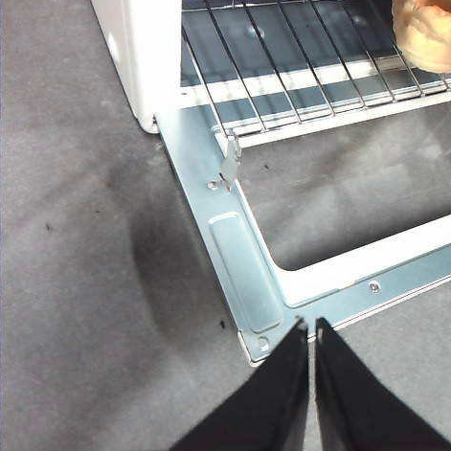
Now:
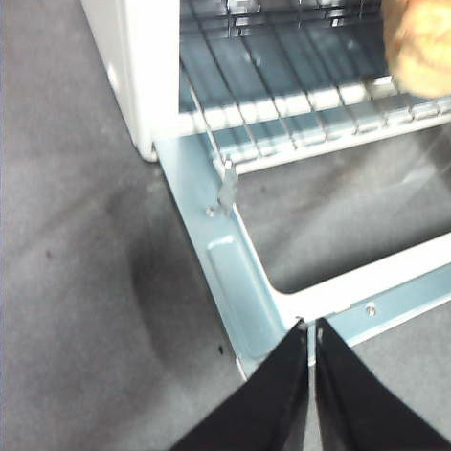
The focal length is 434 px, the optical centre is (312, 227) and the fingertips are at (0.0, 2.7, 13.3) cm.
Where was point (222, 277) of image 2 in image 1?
[224, 253]
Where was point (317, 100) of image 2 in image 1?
[323, 73]
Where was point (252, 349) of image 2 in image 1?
[254, 325]
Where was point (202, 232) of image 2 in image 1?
[204, 207]
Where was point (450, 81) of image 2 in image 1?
out of view
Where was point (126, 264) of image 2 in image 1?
[127, 238]
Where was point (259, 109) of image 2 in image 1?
[264, 82]
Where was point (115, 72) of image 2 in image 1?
[115, 42]
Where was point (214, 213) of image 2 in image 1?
[217, 187]
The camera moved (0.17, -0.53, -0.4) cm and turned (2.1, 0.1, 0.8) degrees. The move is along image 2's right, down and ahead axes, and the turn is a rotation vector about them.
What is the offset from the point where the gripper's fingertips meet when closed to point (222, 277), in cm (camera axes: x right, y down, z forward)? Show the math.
Same point in image 1: (224, 253)
Lens distortion: small
With the camera's turn undone = (224, 253) rotated by (-2.1, -0.1, -0.8) degrees = (223, 270)
Shift in y = 270 - 277 = -7 px, too small to triangulate
Depth by eye ≈ 24.8 cm
Right of the camera = (x - centre x) * depth / focal length = (222 - 312) * 24.8 / 434 = -5.1 cm
Down from the camera = (y - centre y) * depth / focal length = (277 - 227) * 24.8 / 434 = 2.9 cm
Offset = (right, down, depth) - fingertips = (-5.1, 2.9, 24.8) - (0.0, 2.7, 13.3) = (-5.1, 0.2, 11.5) cm
If I closed now, would that point be between the fingertips? no
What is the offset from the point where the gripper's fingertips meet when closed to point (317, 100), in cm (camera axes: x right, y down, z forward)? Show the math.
Same point in image 1: (323, 73)
Lens distortion: small
With the camera's turn undone = (323, 73) rotated by (-2.1, -0.1, -0.8) degrees = (320, 91)
Shift in y = 91 - 100 = -9 px, too small to triangulate
Depth by eye ≈ 32.4 cm
Right of the camera = (x - centre x) * depth / focal length = (317 - 312) * 32.4 / 434 = 0.4 cm
Down from the camera = (y - centre y) * depth / focal length = (100 - 227) * 32.4 / 434 = -9.5 cm
Offset = (right, down, depth) - fingertips = (0.4, -9.5, 32.4) - (0.0, 2.7, 13.3) = (0.4, -12.2, 19.1) cm
If I closed now, would that point be between the fingertips? no
